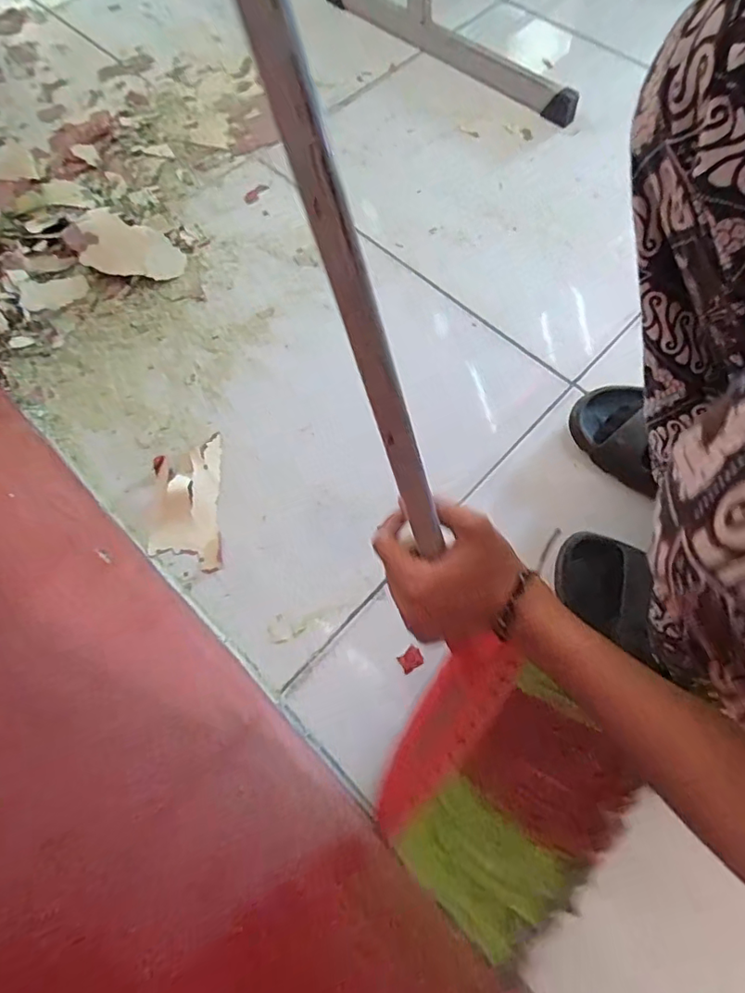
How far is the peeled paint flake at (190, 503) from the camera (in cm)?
57.2
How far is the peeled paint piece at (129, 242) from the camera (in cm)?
70.0
